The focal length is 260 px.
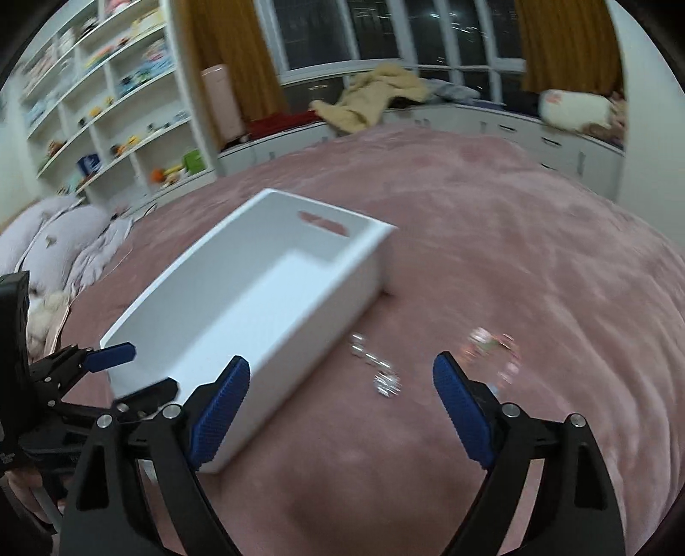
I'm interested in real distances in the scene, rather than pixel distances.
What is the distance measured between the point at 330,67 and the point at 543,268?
2286mm

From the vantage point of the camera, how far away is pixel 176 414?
0.218 ft

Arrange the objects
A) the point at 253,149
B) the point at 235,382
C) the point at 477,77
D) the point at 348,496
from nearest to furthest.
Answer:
the point at 235,382 → the point at 348,496 → the point at 253,149 → the point at 477,77

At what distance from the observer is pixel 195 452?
5.8 centimetres

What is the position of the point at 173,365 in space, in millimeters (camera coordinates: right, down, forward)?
(-220, 104, 279)

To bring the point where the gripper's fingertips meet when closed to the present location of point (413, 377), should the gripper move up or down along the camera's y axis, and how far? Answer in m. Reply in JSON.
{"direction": "down", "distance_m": 0.047}

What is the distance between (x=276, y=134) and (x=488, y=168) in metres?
1.342

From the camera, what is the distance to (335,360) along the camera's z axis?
0.253 m

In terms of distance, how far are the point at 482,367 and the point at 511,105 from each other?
187.4 centimetres

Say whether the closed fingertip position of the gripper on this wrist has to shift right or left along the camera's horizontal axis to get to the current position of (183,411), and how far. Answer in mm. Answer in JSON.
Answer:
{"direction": "left", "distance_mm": 54}

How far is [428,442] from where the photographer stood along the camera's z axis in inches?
6.93

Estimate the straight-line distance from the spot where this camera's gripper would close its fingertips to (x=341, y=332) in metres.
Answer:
0.140

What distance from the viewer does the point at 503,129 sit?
50.17 inches

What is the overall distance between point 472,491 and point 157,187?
157.5 centimetres

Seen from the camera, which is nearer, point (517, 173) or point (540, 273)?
point (540, 273)

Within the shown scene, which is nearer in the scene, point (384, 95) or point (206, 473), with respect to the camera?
point (206, 473)

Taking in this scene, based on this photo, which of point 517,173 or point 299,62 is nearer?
point 517,173

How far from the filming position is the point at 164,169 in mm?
1055

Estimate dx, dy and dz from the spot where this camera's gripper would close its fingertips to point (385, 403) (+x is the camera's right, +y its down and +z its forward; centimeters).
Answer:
(3.5, 6.7, 8.2)

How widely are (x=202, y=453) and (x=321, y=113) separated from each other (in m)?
1.747

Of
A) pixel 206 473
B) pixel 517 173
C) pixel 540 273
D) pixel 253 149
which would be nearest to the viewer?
pixel 206 473

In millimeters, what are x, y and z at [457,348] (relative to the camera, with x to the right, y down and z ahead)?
(109, 61, 230)

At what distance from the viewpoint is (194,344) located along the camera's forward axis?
297 mm

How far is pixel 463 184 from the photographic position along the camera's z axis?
1.444ft

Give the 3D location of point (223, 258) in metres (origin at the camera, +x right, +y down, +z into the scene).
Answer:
(-0.145, -0.032, 0.296)

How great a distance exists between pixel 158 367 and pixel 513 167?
2.614 feet

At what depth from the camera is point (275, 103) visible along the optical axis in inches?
61.30
